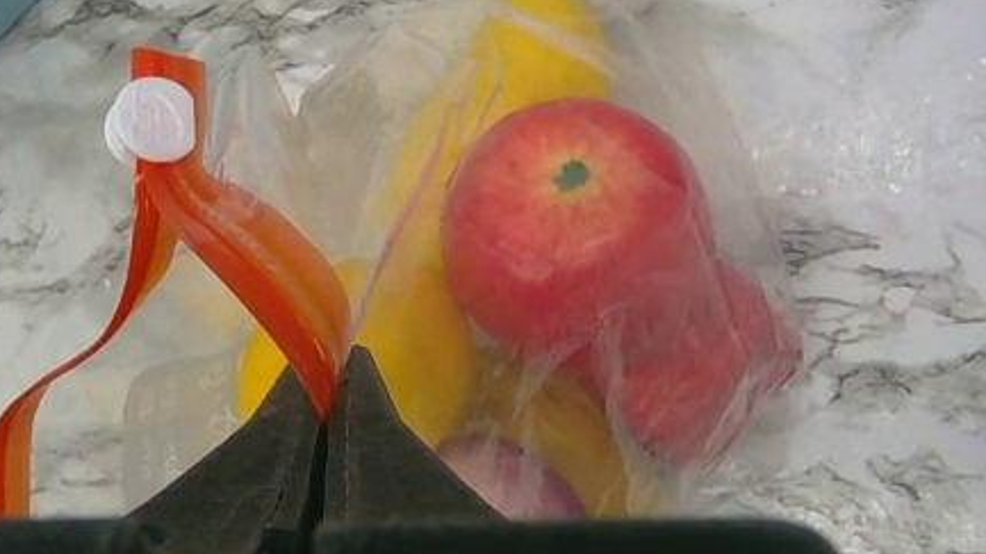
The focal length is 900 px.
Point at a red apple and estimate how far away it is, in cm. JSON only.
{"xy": [577, 220], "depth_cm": 24.1}
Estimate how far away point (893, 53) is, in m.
0.321
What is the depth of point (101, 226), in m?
0.427
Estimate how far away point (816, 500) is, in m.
0.329
